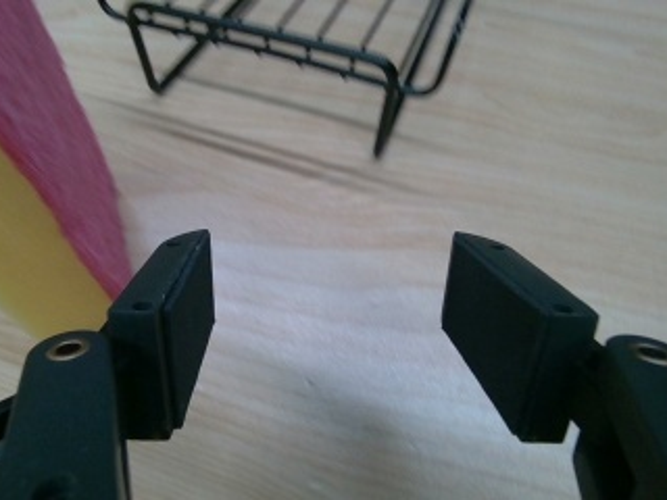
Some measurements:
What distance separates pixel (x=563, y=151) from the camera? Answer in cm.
20

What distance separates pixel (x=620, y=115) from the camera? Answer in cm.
22

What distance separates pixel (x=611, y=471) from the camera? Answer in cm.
7

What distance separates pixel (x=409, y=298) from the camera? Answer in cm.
16

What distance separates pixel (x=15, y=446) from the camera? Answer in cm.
5

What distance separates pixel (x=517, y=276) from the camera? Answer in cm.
8

